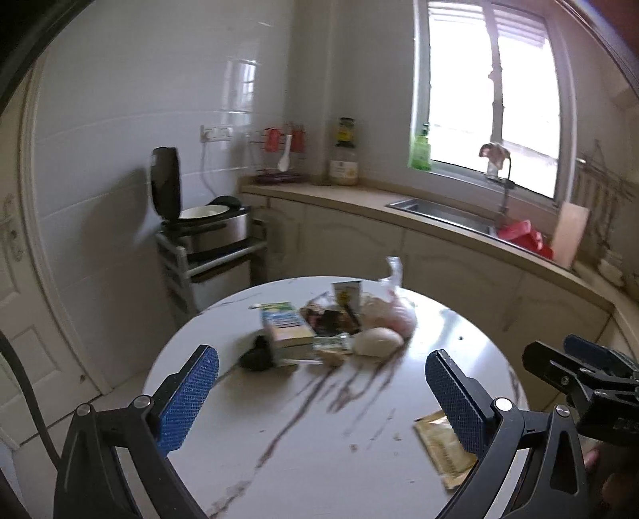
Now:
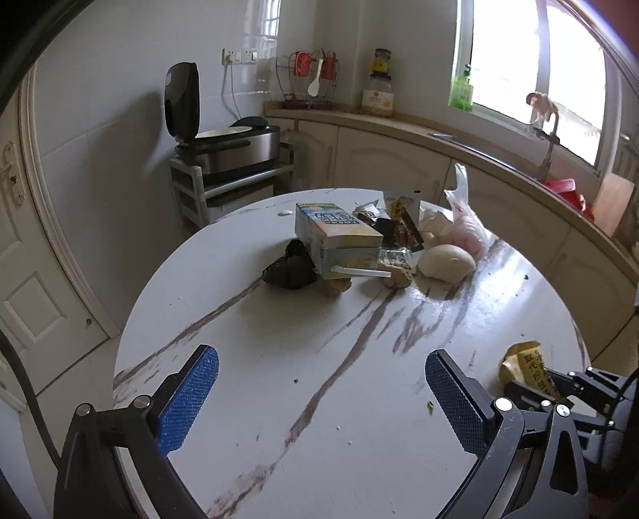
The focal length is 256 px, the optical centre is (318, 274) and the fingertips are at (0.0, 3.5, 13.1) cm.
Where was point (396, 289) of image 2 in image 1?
[334, 367]
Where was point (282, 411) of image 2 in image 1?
[252, 449]
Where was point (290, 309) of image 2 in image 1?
[258, 384]
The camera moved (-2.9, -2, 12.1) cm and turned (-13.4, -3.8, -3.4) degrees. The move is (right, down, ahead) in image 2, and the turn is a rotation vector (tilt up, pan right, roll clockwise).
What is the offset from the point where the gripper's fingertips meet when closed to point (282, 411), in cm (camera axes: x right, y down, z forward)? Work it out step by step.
Same point in image 1: (252, 449)
Lens distortion: too large to triangulate
Depth ≈ 20.5 cm
Right of the camera ≈ -3.2 cm
Down from the camera ≈ 12.3 cm
Offset = (right, down, depth) - fingertips = (-3.2, 12.3, 20.5) - (0.0, 3.5, 13.1) = (-3.2, 8.8, 7.4) cm
If I closed now, would that point be between the fingertips? no
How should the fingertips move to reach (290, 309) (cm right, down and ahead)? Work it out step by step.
Same point in image 1: (258, 384)
Lens distortion: too large to triangulate
Depth ≈ 29.1 cm
Right of the camera = (x - centre x) · depth / focal length = (290 - 318) · 29.1 / 256 = -3.2 cm
Down from the camera = (y - centre y) · depth / focal length = (309 - 274) · 29.1 / 256 = 4.0 cm
Offset = (right, down, depth) - fingertips = (-3.2, 4.0, 29.1) - (0.0, 3.5, 13.1) = (-3.2, 0.5, 16.0) cm
If I closed now, would that point be between the fingertips? no
